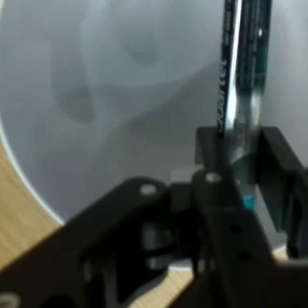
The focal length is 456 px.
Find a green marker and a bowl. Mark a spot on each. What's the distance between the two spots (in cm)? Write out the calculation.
Green marker: at (246, 25), depth ≈ 14.3 cm
Bowl: at (51, 25), depth ≈ 20.1 cm
Difference in the image plane ≈ 7.5 cm
Depth difference = 20.1 - 14.3 = 5.8 cm
Straight-line distance = √(difference in the image plane² + depth difference²) = √(7.5² + 5.8²) = 9.5 cm
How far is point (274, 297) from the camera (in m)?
0.075
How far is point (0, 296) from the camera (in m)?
0.084
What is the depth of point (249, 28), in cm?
14.3
